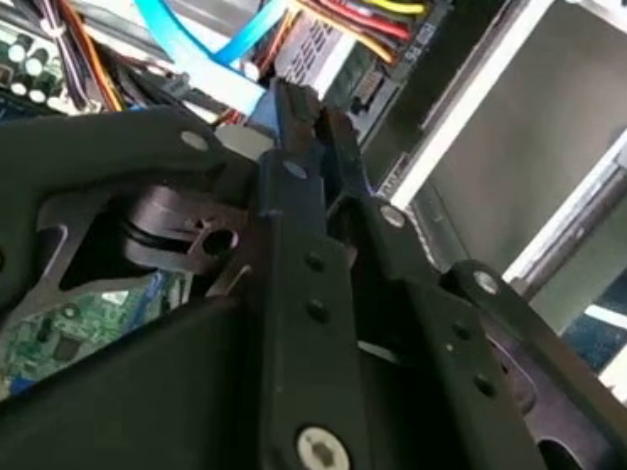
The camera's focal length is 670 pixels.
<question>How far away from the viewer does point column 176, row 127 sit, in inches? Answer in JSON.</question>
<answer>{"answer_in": 4.4}</answer>
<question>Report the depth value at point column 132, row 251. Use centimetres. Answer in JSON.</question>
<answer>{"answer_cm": 10.6}</answer>
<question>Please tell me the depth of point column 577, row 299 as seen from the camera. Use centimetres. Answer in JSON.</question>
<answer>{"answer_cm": 21.1}</answer>
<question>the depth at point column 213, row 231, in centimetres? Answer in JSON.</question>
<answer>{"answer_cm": 11.2}</answer>
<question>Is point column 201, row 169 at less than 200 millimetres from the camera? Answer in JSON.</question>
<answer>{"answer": true}</answer>
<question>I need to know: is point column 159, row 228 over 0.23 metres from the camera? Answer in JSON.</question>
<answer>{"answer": false}</answer>
